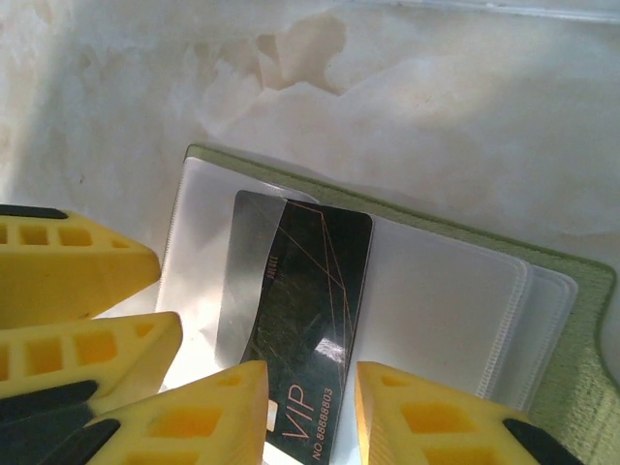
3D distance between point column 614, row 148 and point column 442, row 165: 4.1 centimetres
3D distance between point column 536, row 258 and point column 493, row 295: 1.5 centimetres
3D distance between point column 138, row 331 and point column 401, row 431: 8.6 centimetres
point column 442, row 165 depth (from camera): 11.3 centimetres
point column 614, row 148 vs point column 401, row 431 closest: point column 401, row 431
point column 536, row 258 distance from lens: 10.1 centimetres
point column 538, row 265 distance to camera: 10.0 centimetres
